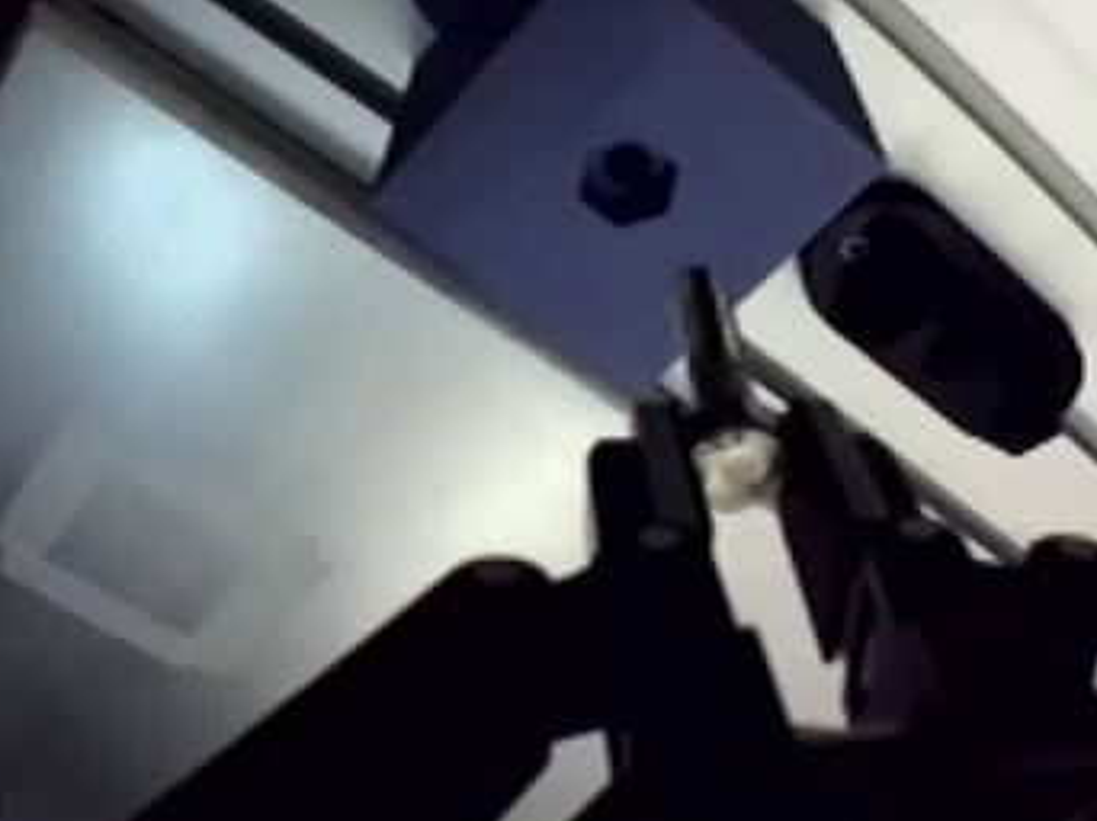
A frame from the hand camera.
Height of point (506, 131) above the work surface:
0.066 m.
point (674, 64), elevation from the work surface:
0.066 m.
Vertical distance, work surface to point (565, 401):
0.000 m.
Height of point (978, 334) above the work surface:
0.027 m.
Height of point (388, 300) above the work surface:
0.000 m.
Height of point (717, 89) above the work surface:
0.066 m.
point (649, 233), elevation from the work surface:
0.066 m.
